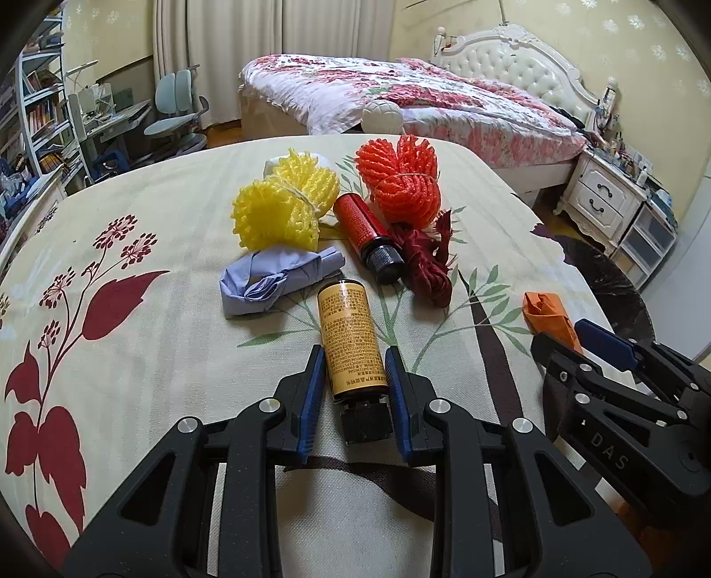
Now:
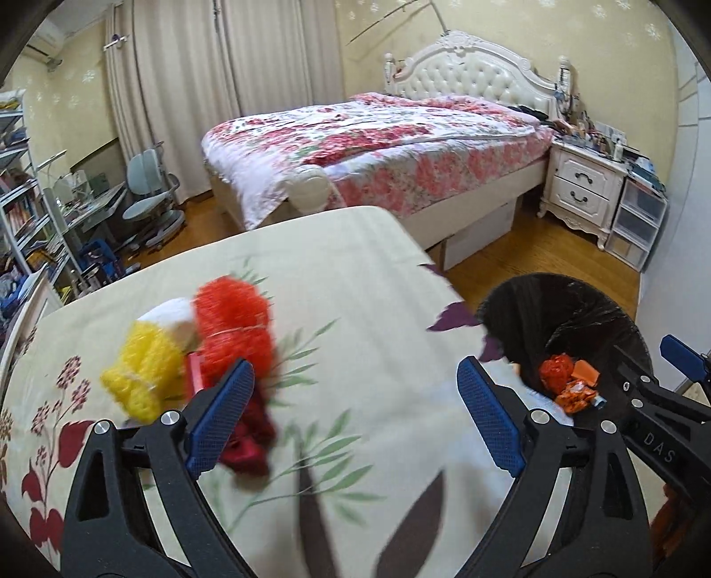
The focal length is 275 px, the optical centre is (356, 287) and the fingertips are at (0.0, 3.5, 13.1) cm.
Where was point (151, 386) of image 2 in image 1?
[315, 209]
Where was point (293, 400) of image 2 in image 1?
[452, 251]
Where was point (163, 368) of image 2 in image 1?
[328, 197]
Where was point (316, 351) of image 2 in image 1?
[458, 222]
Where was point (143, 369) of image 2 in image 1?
[307, 191]
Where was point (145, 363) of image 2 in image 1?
[309, 187]
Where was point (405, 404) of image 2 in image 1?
[530, 271]
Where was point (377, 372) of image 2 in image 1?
[507, 247]
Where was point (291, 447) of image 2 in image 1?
[461, 286]
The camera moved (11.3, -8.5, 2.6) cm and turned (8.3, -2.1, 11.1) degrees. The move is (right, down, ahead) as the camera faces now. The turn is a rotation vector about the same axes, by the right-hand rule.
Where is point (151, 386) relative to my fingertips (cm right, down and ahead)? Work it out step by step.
In image 1: (315, 209)
Lens distortion: too large to triangulate
Estimated depth ≈ 13.7 cm
Right of the camera ≈ -13.8 cm
Down from the camera ≈ 6.7 cm
Offset = (right, down, depth) − fingertips = (-13.8, 6.7, 13.7) − (0.0, 3.5, 13.1) = (-13.8, 3.2, 0.6) cm
Would the fingertips close on that exact spot? no
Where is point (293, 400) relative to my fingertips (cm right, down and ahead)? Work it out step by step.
In image 1: (452, 251)
Lens distortion: small
Corrected for the turn = (452, 251) rotated by (-8.3, 2.1, -11.1) degrees = (457, 272)
Disparity in x = 457 − 293 = 164 px
Pixels from centre = 457 − 356 = 101 px
Depth = (focal length × move right − pixels from centre × move ahead) / disparity = (275 × 11.3 − 101 × 2.6) / 164 = (3107.5 − 262.6) / 164 = 2844.9 / 164 = 17.3 cm
Right of the camera ≈ -4.3 cm
Down from the camera ≈ 7.8 cm
Offset = (right, down, depth) − fingertips = (-4.3, 7.8, 17.3) − (0.0, 3.5, 13.1) = (-4.3, 4.3, 4.2) cm
Would the fingertips close on that exact spot? no
